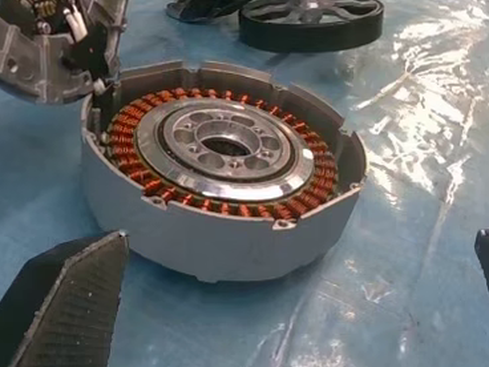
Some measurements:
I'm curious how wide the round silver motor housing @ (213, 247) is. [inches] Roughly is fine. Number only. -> 4
